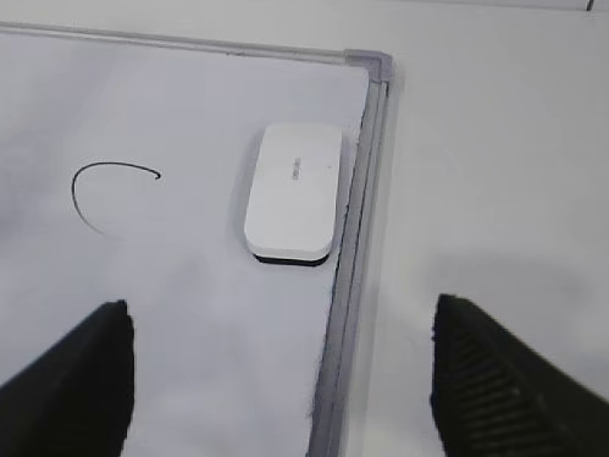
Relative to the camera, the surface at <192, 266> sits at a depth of 42.1 cm.
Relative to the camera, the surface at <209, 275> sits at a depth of 41.7 cm.
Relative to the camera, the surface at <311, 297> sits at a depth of 40.2 cm.
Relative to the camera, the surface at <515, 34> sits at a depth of 61.0 cm.
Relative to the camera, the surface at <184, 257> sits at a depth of 42.7 cm.
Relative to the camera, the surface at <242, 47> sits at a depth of 59.4 cm.
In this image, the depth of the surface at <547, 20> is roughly 62.7 cm.
